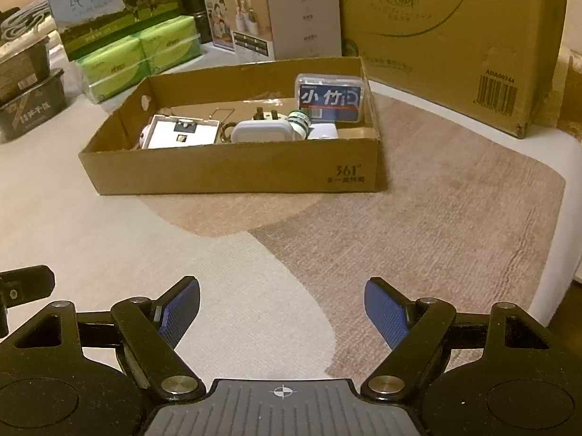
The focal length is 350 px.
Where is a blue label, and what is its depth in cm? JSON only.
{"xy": [331, 99], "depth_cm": 40.9}
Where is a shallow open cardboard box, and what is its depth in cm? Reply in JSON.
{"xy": [236, 174], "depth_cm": 35.0}
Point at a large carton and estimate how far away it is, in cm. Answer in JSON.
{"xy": [439, 0], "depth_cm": 36.4}
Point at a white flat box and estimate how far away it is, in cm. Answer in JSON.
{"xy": [182, 134], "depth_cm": 40.4}
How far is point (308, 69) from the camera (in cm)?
47.4
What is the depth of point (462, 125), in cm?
41.8
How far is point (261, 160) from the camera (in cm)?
33.3
